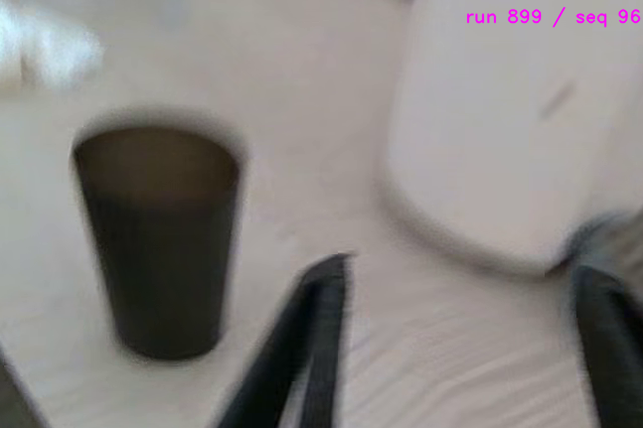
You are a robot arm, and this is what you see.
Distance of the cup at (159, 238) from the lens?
Depth: 0.309 m.
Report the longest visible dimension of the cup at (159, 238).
0.129 m end to end.
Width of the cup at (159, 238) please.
The cup at (159, 238): about 0.071 m.
